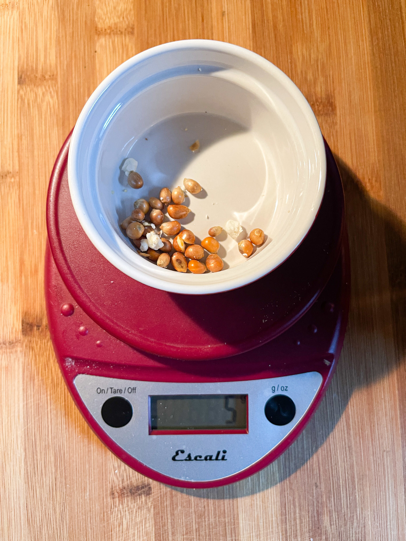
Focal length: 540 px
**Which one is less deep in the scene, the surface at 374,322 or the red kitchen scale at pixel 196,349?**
red kitchen scale at pixel 196,349

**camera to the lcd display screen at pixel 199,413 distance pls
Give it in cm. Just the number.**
27.8

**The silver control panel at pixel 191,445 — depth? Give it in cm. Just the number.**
27.8

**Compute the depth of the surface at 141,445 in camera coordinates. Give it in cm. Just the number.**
27.7

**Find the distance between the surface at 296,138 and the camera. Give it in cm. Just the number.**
24.5

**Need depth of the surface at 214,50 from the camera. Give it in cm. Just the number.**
23.4

